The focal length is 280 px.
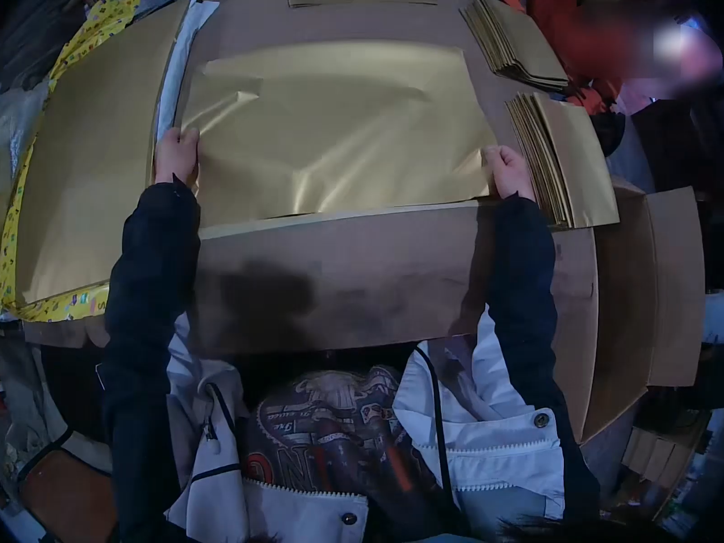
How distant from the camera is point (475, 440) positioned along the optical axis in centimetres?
18.0

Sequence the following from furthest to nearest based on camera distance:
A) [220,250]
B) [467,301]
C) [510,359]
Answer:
[467,301], [220,250], [510,359]

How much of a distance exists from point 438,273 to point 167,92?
1.785 feet

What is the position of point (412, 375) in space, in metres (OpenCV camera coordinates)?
(0.055, 0.112, 0.281)

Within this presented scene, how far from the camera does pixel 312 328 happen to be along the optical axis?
1.197 ft

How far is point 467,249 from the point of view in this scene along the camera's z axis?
0.389 m

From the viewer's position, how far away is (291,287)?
36.4cm

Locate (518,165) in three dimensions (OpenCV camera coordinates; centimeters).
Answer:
(22.4, -15.1, 33.1)

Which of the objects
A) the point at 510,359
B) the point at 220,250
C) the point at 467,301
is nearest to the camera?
the point at 510,359

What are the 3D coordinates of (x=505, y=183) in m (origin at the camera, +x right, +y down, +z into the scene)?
(0.202, -0.123, 0.338)

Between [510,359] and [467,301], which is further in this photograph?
[467,301]

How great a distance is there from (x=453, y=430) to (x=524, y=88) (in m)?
0.597

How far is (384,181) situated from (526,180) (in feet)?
0.673

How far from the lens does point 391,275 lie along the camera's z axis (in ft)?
1.241

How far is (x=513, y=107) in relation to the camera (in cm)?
40.0

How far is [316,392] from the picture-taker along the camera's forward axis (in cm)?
26.7

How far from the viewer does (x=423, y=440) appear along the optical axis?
0.607 ft

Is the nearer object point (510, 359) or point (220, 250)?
point (510, 359)

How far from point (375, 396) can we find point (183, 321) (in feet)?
0.711

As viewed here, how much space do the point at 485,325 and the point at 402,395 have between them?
153mm

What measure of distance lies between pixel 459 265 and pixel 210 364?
0.393 metres

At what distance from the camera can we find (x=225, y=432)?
0.613 ft
